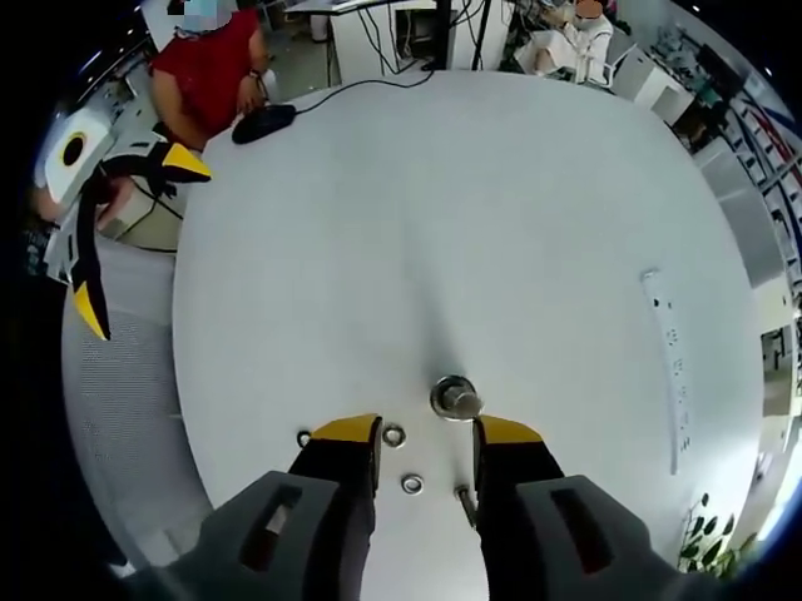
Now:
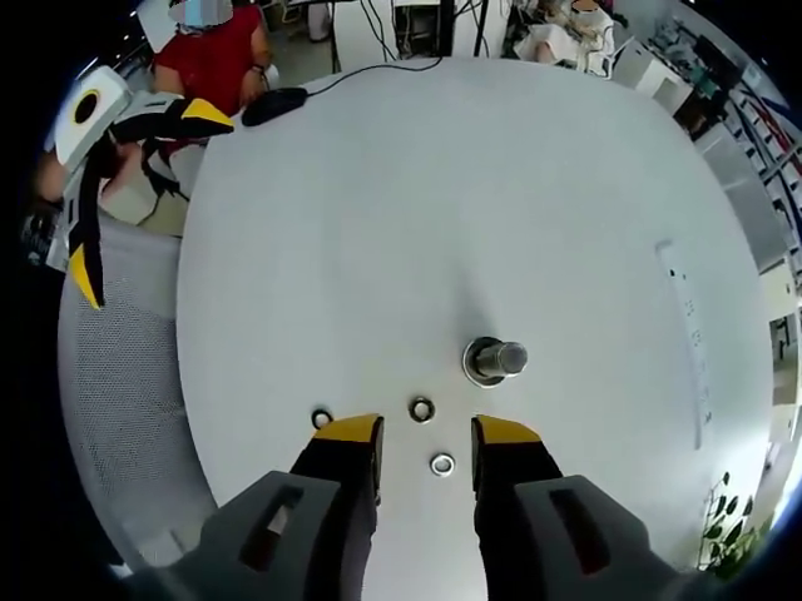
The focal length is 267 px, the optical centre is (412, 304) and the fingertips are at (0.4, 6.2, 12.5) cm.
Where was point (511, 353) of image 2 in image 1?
[466, 404]
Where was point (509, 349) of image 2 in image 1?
[464, 400]
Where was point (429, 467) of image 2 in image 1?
[401, 486]
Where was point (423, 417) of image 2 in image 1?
[395, 442]
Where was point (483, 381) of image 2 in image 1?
[447, 415]
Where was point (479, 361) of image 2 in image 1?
[444, 398]
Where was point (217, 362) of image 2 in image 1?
[211, 380]
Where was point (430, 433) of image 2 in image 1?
[401, 457]
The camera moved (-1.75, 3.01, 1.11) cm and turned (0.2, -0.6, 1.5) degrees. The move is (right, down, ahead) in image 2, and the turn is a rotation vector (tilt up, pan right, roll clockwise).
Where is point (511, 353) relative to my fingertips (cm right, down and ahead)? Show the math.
Same point in image 1: (466, 404)
Lens distortion: small
Without the rotation = (466, 404) rotated by (-0.2, 0.6, -1.5) degrees = (472, 404)
Shift in y = 404 - 353 = 51 px
Pixels from centre = 404 - 304 = 100 px
Depth = (focal length * move down - pixels from centre * move ahead) / shift = (267 * 3.01 - 100 * 1.11) / 51 = (803.67 - 111) / 51 = 692.67 / 51 = 13.6 cm
Right of the camera ~ 5.4 cm
Down from the camera ~ 2.7 cm
Offset = (right, down, depth) - fingertips = (5.4, 2.7, 13.6) - (0.4, 6.2, 12.5) = (5.0, -3.5, 1.1) cm
Is that point where the fingertips would close? no
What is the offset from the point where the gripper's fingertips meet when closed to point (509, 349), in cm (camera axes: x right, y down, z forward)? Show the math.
Same point in image 1: (464, 400)
Lens distortion: small
Without the rotation = (464, 400) rotated by (-0.2, 0.6, -1.5) degrees = (469, 400)
Shift in y = 400 - 349 = 51 px
Pixels from centre = 400 - 304 = 96 px
Depth = (focal length * move down - pixels from centre * move ahead) / shift = (267 * 3.01 - 96 * 1.11) / 51 = (803.67 - 106.56) / 51 = 697.11 / 51 = 13.7 cm
Right of the camera ~ 5.3 cm
Down from the camera ~ 2.5 cm
Offset = (right, down, depth) - fingertips = (5.3, 2.5, 13.7) - (0.4, 6.2, 12.5) = (4.9, -3.7, 1.2) cm
Is that point where the fingertips would close? no
